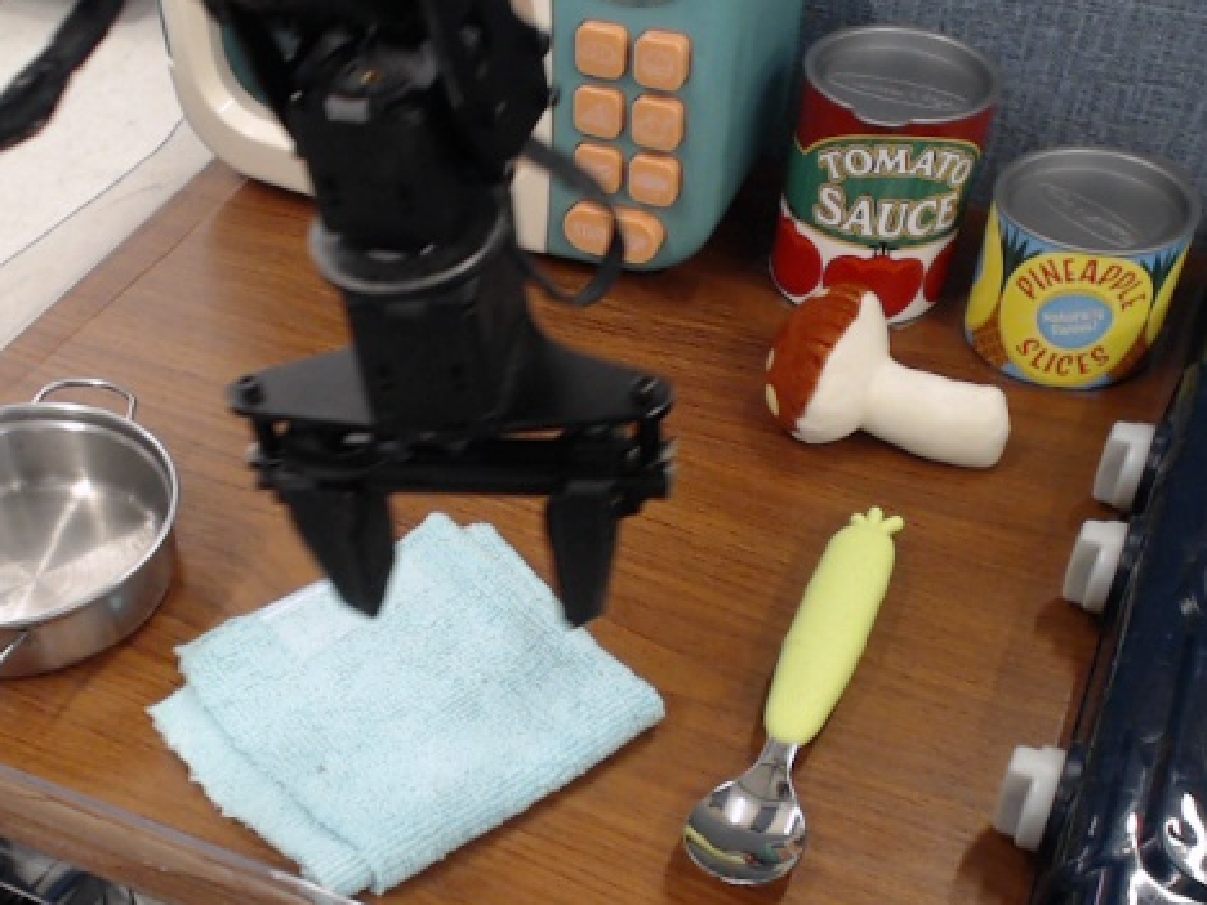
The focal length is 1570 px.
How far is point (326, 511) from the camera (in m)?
0.37
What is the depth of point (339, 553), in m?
0.38
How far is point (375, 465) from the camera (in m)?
0.37
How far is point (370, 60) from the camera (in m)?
0.29
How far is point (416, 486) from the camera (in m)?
0.37
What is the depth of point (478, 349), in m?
0.33
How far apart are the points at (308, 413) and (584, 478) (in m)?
0.06
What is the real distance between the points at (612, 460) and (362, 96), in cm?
10.0
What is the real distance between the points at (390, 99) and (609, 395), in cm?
8.5
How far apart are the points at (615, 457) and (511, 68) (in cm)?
8.9
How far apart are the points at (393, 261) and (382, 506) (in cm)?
9.8
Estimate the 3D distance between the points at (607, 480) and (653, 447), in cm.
1.4
